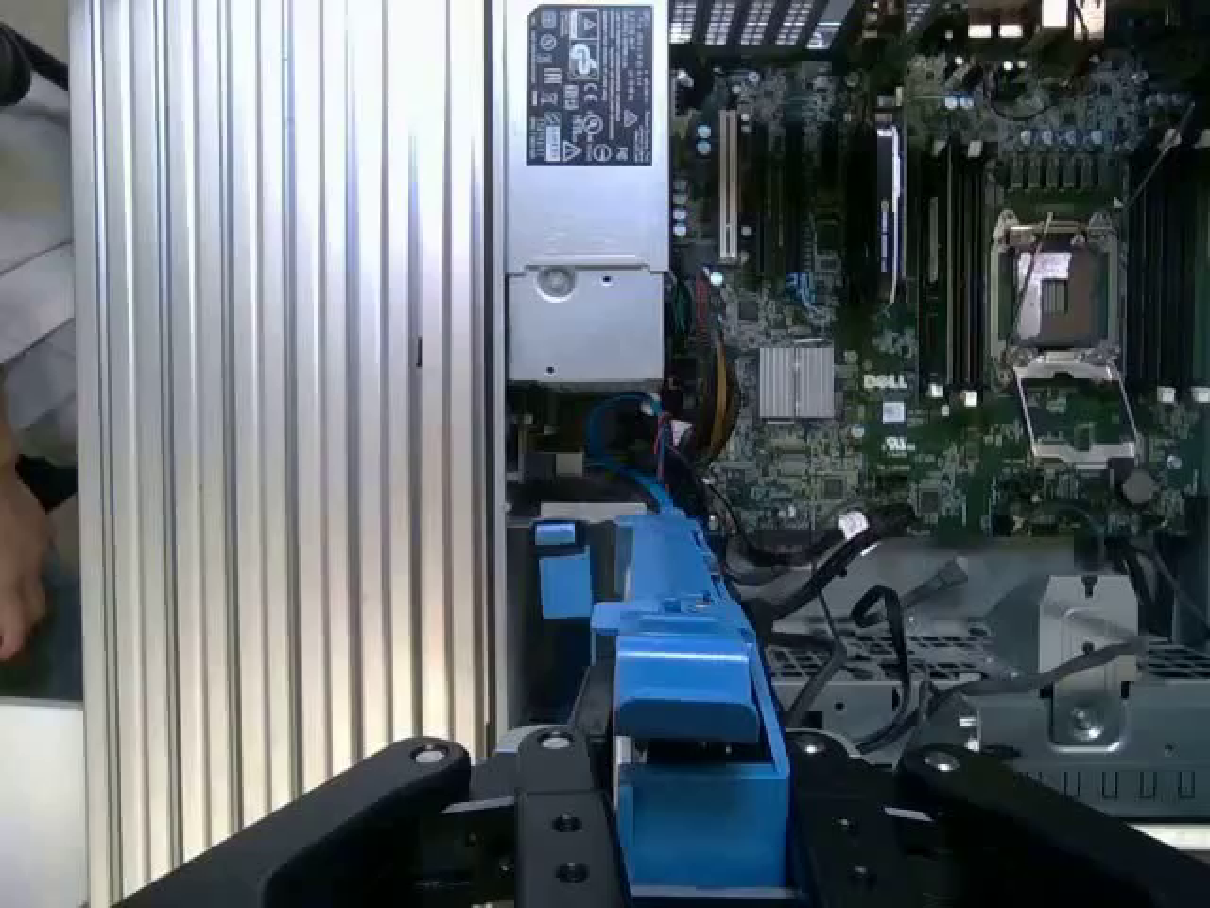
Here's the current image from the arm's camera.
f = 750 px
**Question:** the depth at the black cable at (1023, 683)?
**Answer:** 0.333 meters, roughly.

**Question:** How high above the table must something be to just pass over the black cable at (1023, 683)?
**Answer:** Its top is 0.141 meters up.

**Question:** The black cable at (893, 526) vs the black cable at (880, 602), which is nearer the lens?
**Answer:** The black cable at (893, 526) is closest.

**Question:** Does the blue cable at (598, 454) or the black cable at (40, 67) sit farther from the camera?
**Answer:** It's the black cable.

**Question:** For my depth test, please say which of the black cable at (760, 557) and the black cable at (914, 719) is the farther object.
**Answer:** I'd go with the black cable at (760, 557).

